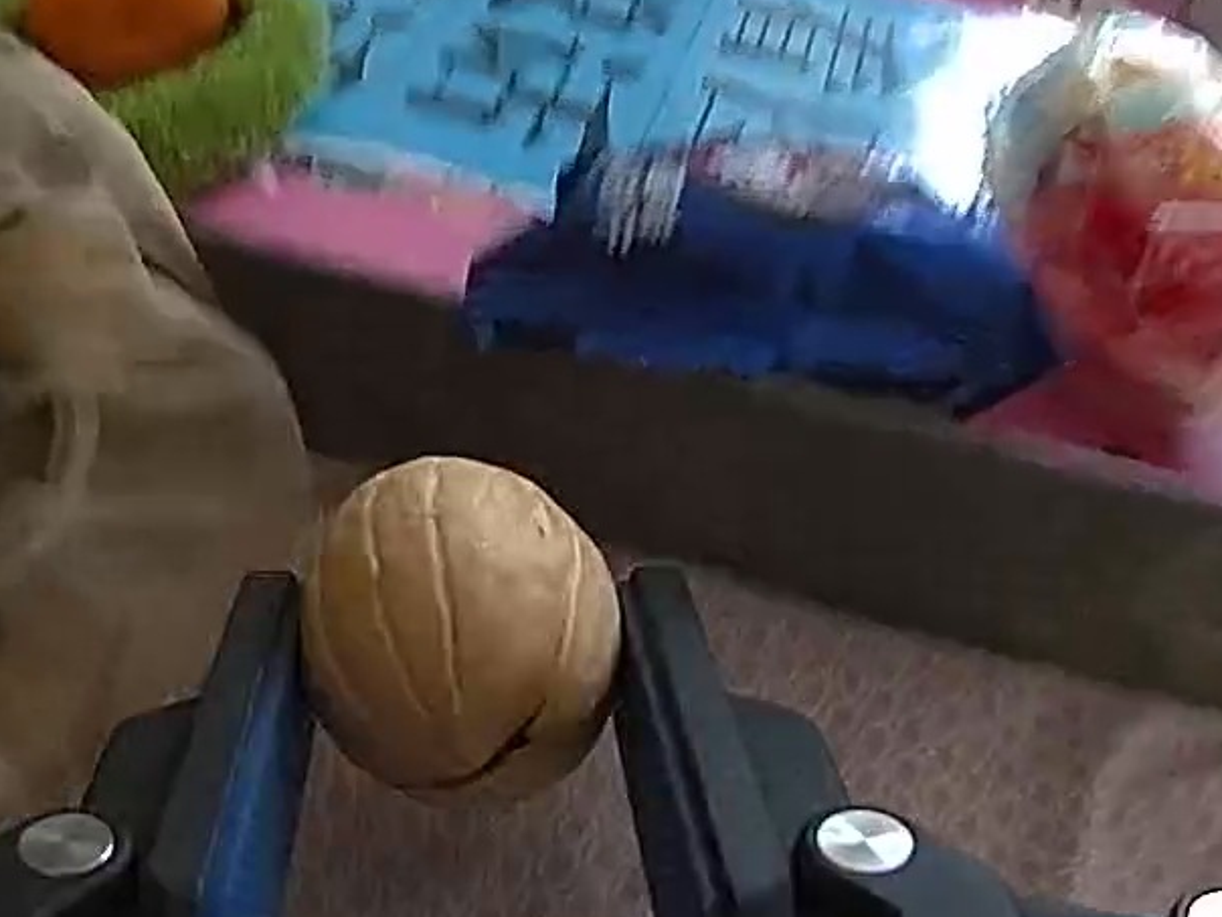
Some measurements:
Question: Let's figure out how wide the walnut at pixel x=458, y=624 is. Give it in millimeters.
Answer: roughly 28 millimeters

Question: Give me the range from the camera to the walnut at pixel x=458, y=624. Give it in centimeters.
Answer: roughly 10.2 centimeters

